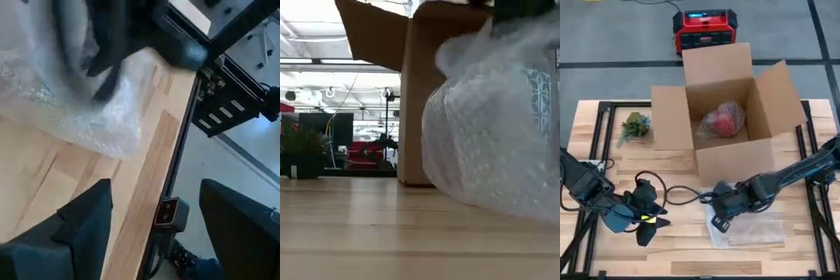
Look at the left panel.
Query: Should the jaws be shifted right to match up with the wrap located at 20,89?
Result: No
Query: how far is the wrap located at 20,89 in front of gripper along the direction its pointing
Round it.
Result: 29cm
